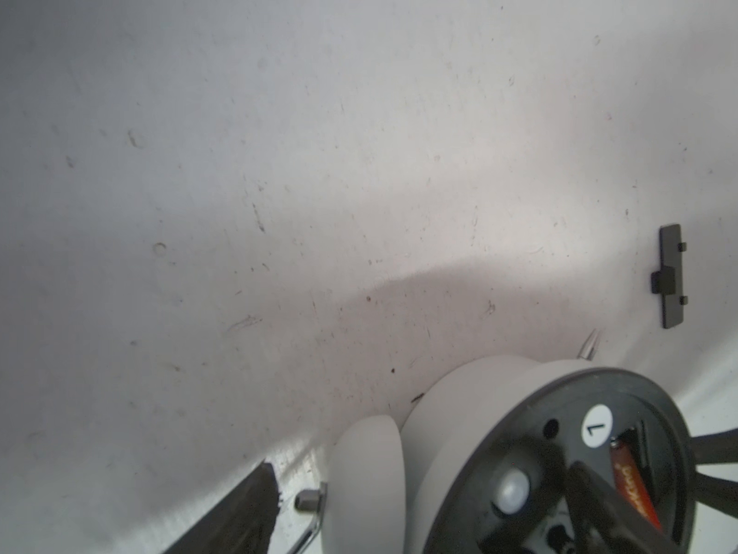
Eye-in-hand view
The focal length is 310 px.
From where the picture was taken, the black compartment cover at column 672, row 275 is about 17.0 cm away.
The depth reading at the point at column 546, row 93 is 14.6 cm.
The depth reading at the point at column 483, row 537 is 8.1 cm.
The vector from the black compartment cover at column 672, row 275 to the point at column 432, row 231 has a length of 15.8 cm.
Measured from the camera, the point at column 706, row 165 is 18.0 cm away.
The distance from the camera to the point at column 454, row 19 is 13.1 cm.
